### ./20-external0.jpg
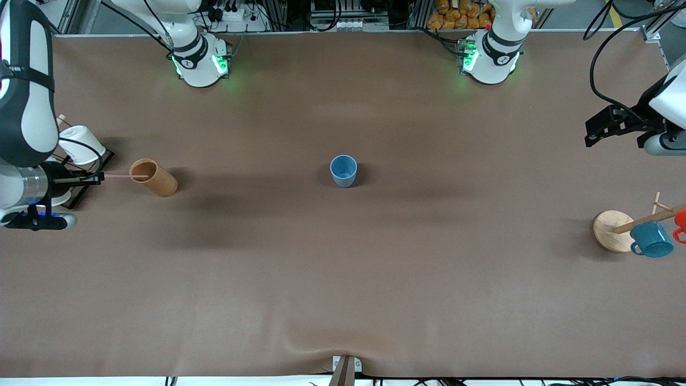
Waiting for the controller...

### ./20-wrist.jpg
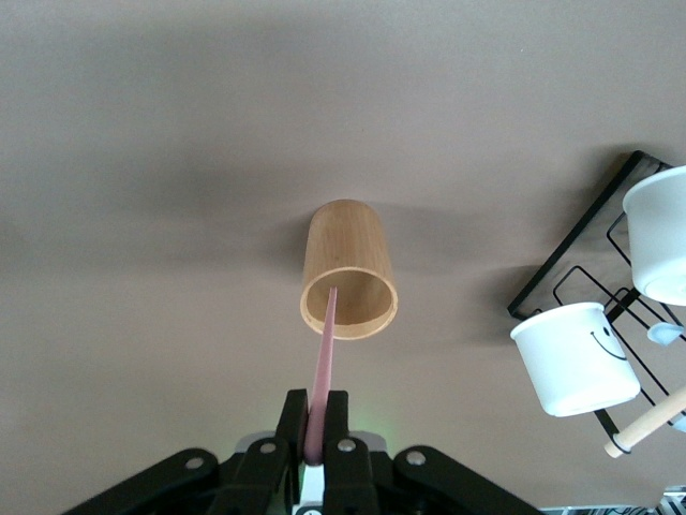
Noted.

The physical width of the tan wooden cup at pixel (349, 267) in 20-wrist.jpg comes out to 7.6 cm.
